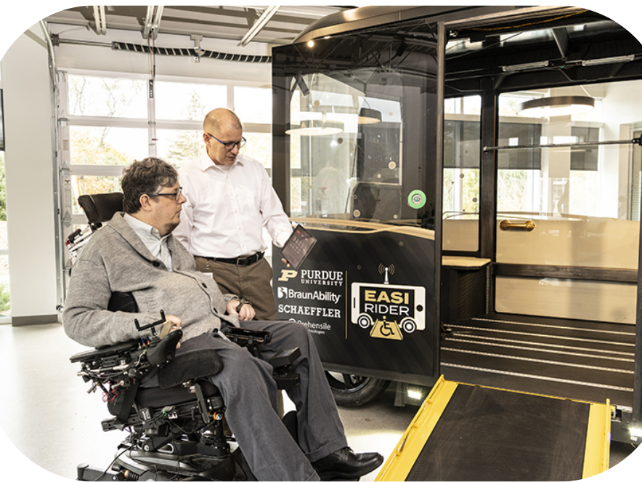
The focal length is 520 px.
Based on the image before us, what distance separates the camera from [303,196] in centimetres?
345

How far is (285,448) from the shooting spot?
6.12ft

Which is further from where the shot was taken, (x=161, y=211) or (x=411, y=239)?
(x=411, y=239)

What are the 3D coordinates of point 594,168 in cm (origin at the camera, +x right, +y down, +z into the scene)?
(222, -59, 428)

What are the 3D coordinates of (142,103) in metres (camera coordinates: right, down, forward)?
(-2.19, -1.68, 6.40)

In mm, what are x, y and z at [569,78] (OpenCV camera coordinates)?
(2051, -1336, 4341)

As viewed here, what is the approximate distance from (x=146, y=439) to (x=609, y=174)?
3.93 m

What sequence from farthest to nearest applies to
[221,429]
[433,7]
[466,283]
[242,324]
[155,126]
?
[155,126] > [466,283] > [433,7] > [242,324] > [221,429]

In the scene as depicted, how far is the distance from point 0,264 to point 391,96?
15.8 feet

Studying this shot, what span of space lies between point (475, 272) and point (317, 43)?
242 centimetres

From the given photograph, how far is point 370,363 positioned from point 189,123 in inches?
177

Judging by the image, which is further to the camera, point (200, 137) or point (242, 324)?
point (200, 137)

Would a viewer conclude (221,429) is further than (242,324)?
No

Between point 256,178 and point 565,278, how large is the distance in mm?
2994

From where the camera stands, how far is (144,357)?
6.31ft

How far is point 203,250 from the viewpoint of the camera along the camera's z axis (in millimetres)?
2799

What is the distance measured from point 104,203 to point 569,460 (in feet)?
7.30

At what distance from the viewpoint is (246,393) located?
1.90 meters

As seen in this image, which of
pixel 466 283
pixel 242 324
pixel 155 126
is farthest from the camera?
pixel 155 126

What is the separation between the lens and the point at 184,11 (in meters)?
6.01

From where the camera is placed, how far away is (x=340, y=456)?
220 centimetres

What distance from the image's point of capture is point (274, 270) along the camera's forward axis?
356cm

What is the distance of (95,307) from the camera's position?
6.47 ft
